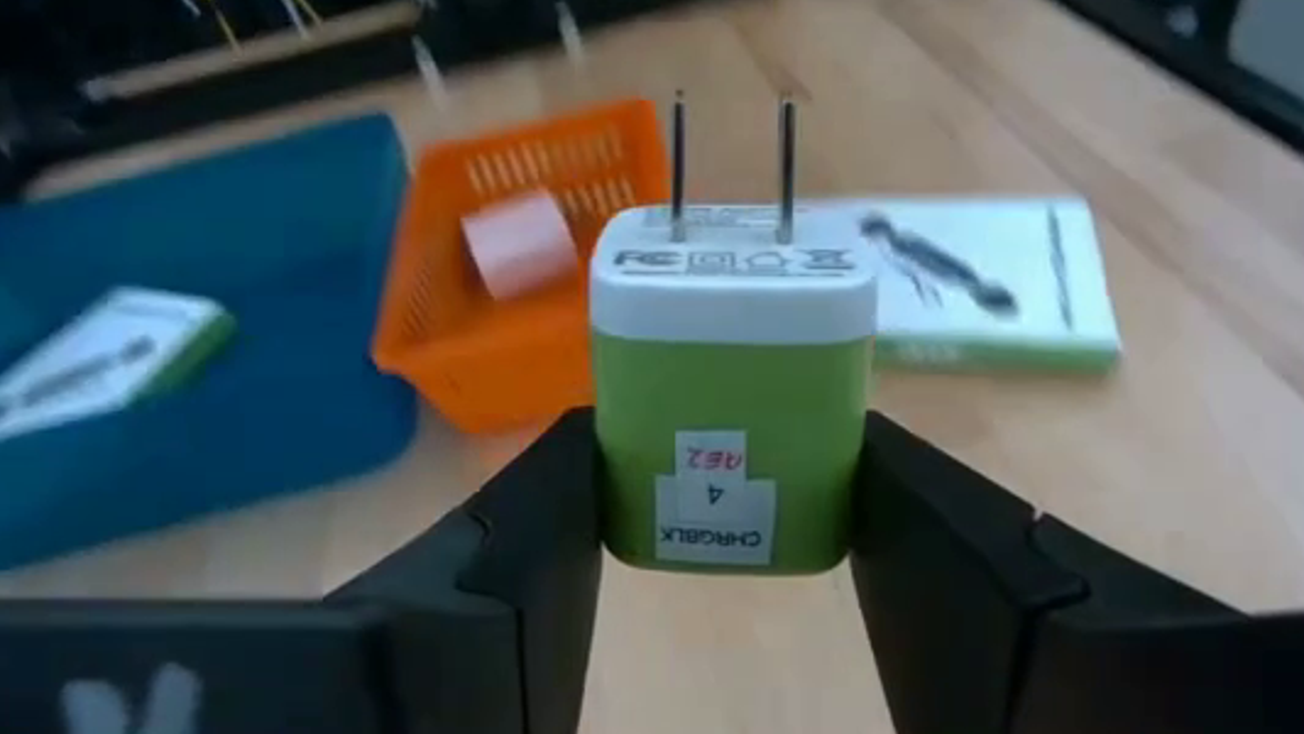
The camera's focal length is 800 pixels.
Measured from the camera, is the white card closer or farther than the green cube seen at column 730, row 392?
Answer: farther
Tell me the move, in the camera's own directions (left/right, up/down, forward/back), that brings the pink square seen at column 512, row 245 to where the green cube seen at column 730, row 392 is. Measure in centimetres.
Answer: right: 6.7 cm, then down: 3.9 cm, then back: 26.6 cm
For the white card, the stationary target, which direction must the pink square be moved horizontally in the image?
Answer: left
